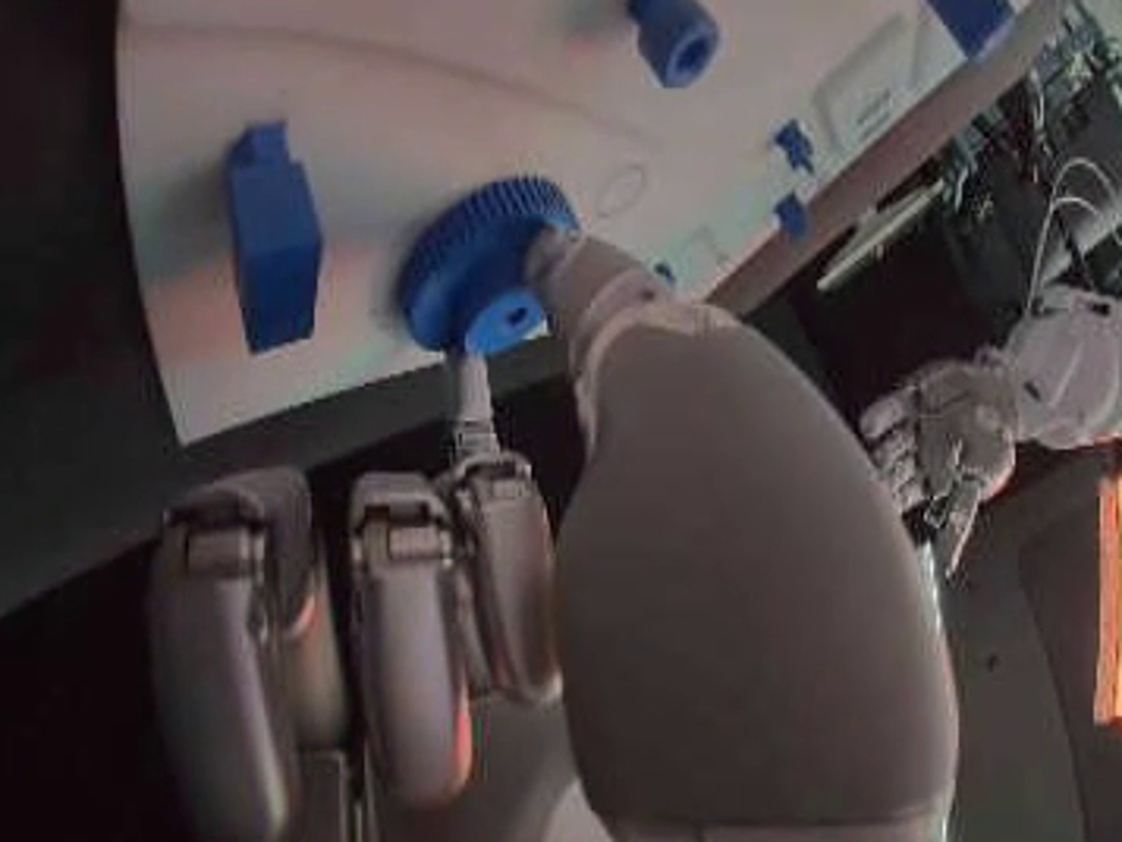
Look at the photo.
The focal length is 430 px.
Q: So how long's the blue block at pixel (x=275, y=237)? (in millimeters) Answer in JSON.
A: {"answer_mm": 31}
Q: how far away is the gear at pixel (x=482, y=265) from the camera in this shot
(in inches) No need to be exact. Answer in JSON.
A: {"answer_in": 5}
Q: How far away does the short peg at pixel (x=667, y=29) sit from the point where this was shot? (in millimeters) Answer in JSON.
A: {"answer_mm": 59}
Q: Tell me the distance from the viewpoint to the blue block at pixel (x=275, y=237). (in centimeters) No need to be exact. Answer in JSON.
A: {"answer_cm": 5}
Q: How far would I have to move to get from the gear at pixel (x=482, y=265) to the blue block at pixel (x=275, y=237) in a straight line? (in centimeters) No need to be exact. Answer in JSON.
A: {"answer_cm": 7}
